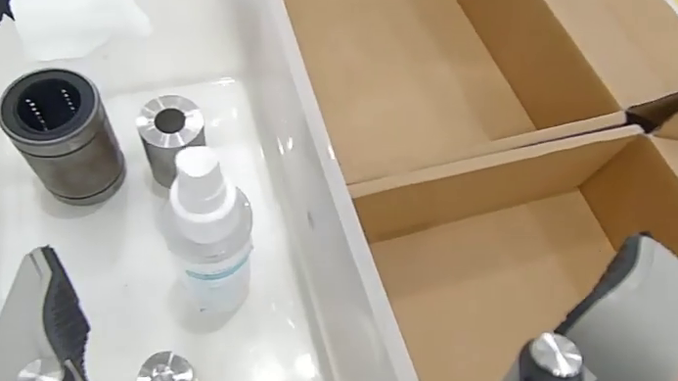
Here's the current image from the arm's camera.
- Would the grey bushing mostly fit inside a crop of the image's left half?
- yes
- If the robot pushed the dark bearing sideways toward the white spray bottle located at (207, 238), would it push to the right or left, as seen by the camera?
- right
- A speaker who always confuses left and right asks for 'the left one' of the white spray bottle located at (207, 238) and the dark bearing in this picture. Which do they actually want, the dark bearing or the white spray bottle located at (207, 238)?
- the white spray bottle
